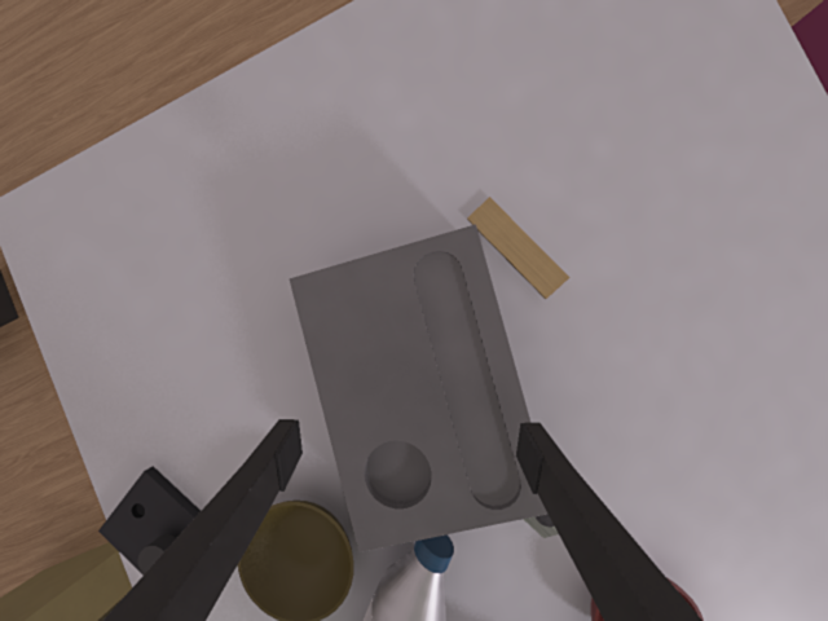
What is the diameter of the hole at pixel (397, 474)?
5.0cm

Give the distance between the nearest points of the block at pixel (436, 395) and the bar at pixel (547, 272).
1.3cm

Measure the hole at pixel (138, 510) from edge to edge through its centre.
1.4cm

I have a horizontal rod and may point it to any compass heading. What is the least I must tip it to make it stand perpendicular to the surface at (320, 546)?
90°

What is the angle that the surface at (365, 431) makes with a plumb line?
90°

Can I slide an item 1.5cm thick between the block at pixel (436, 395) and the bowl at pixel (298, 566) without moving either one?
yes

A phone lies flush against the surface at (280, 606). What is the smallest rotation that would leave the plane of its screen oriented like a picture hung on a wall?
28°

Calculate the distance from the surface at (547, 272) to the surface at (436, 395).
14.4cm

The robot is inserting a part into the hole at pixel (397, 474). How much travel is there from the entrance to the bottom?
0.9cm

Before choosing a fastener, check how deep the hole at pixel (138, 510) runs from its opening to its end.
0.4cm

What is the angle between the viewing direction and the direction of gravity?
5°

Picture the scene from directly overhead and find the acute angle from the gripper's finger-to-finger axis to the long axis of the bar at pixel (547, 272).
46°

